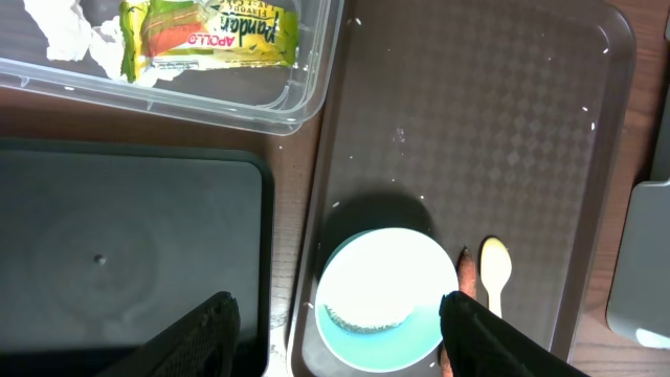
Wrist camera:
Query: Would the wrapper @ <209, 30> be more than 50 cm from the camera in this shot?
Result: No
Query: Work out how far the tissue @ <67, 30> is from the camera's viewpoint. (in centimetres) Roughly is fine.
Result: Estimated at 23 cm.
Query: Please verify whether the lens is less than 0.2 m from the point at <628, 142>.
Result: No
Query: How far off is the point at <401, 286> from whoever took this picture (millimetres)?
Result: 314 mm from the camera.
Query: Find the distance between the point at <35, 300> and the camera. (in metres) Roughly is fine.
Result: Maybe 0.26 m.
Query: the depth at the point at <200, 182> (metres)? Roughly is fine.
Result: It's about 0.28 m away.
